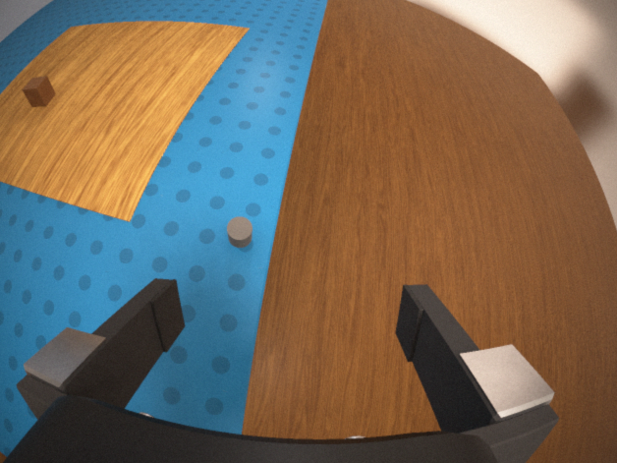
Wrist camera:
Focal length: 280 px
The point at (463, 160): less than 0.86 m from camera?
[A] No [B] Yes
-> [A] No
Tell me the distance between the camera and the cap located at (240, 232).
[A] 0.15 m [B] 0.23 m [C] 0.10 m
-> [B] 0.23 m
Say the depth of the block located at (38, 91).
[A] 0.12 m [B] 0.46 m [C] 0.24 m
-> [C] 0.24 m
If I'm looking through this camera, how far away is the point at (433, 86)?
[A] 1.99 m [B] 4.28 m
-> [A] 1.99 m
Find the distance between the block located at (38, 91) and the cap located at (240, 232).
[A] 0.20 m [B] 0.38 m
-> [B] 0.38 m
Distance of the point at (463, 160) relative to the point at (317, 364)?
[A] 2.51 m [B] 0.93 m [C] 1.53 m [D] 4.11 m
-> [C] 1.53 m
